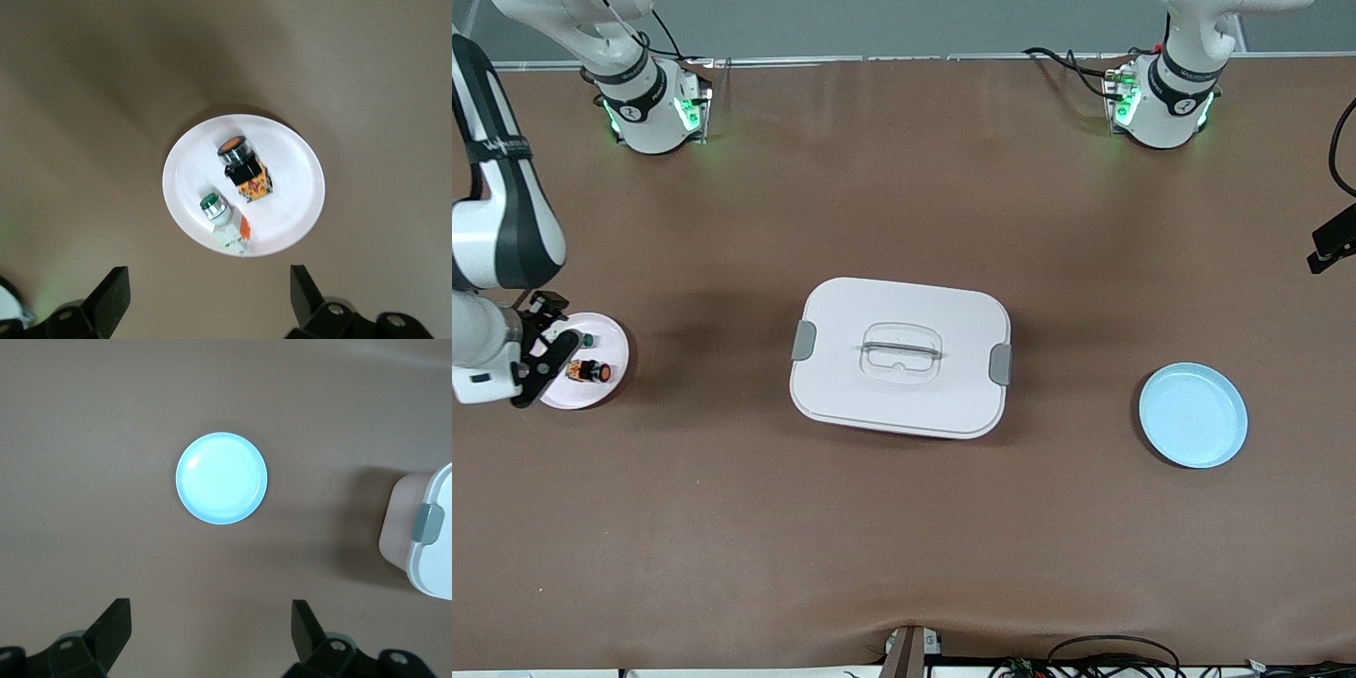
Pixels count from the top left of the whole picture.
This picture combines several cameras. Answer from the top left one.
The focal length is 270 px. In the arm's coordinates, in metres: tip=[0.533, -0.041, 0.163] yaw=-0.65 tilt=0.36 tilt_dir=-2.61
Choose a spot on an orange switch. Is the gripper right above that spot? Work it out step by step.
Orange switch: at (242, 169)
Going straight down, the gripper lands at: (234, 172)
Error right in the picture ≈ 0.008 m
Error up in the picture ≈ 0.004 m
Picture right, in the arm's axes = (cos(yaw), sin(yaw)) = (cos(-0.65), sin(-0.65)) = (0.796, -0.605)
Picture up, in the arm's axes = (-sin(yaw), cos(yaw)) = (0.605, 0.796)
Move = error right * picture right + error up * picture up = 0.008 * (0.796, -0.605) + 0.004 * (0.605, 0.796) = (0.009, -0.002) m
Goal = tip + move = (0.533, -0.041) + (0.009, -0.002) = (0.542, -0.043) m
Distance to move = sqrt(0.009^2 + (-0.002)^2) = 0.009 m
Lined up (within 0.02 m)? 0.009 < 0.02, so yes
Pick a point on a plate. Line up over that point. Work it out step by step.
Plate: at (296, 177)
Going straight down, the gripper lands at: (234, 172)
Error right in the picture ≈ 0.068 m
Error up in the picture ≈ -0.015 m
Picture right, in the arm's axes = (cos(yaw), sin(yaw)) = (cos(-0.65), sin(-0.65)) = (0.796, -0.605)
Picture up, in the arm's axes = (-sin(yaw), cos(yaw)) = (0.605, 0.796)
Move = error right * picture right + error up * picture up = 0.068 * (0.796, -0.605) + (-0.015) * (0.605, 0.796) = (0.045, -0.053) m
Goal = tip + move = (0.533, -0.041) + (0.045, -0.053) = (0.578, -0.094) m
Distance to move = sqrt(0.045^2 + (-0.053)^2) = 0.070 m
Lined up before moving (within 0.02 m)? 0.070 >= 0.02, so no
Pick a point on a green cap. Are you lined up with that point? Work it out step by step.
Green cap: at (220, 215)
Going straight down, the gripper lands at: (234, 172)
Error right in the picture ≈ -0.016 m
Error up in the picture ≈ -0.059 m
Picture right, in the arm's axes = (cos(yaw), sin(yaw)) = (cos(-0.65), sin(-0.65)) = (0.796, -0.605)
Picture up, in the arm's axes = (-sin(yaw), cos(yaw)) = (0.605, 0.796)
Move = error right * picture right + error up * picture up = -0.016 * (0.796, -0.605) + (-0.059) * (0.605, 0.796) = (-0.048, -0.037) m
Goal = tip + move = (0.533, -0.041) + (-0.048, -0.037) = (0.485, -0.078) m
Distance to move = sqrt((-0.048)^2 + (-0.037)^2) = 0.061 m
Lined up (within 0.02 m)? 0.061 >= 0.02, so no
